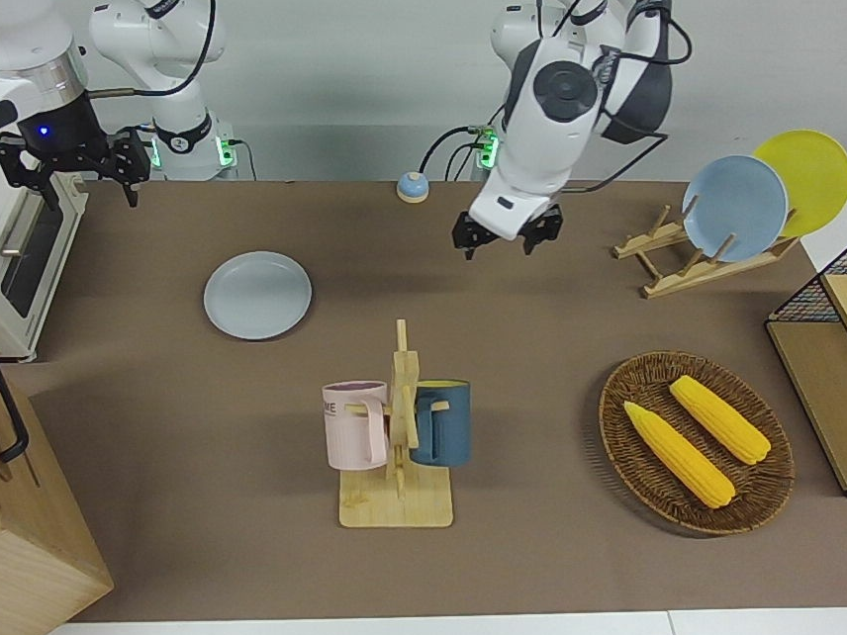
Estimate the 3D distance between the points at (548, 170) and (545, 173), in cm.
0.8
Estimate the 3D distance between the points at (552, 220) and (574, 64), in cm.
26.0
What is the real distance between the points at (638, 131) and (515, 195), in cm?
15.5
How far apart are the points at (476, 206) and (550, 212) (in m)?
0.164
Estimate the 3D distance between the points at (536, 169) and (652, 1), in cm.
25.0
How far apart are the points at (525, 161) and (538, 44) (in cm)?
14.1
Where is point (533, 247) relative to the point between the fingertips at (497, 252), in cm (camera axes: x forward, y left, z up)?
-2.2, -5.1, 0.6
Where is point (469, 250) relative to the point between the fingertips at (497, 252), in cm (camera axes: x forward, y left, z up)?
-2.9, 4.8, 0.1
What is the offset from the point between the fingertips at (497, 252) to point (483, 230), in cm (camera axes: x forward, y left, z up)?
-5.8, 3.3, 2.8
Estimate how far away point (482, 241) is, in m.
0.868
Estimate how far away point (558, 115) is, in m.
0.624
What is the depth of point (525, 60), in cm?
69.8
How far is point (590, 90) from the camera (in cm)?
62.3
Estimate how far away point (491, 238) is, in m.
0.863
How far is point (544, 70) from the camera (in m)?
0.632
